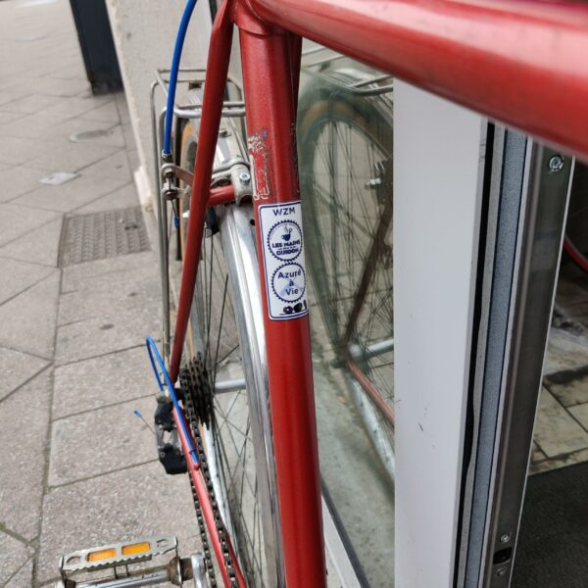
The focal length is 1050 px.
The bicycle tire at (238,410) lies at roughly 134.5 centimetres from the camera.
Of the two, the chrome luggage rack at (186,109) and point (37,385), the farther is point (37,385).
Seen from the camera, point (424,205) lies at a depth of 91.1 centimetres.
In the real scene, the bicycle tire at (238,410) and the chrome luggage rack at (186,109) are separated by 39.7 centimetres, point to point.
